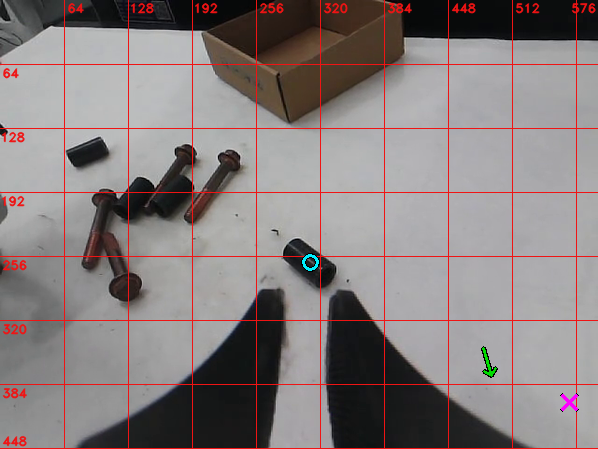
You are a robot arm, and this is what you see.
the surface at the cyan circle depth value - 0.28 metres.
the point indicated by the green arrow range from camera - 0.23 metres.
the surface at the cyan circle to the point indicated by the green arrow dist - 0.12 metres.
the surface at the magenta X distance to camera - 0.21 metres.
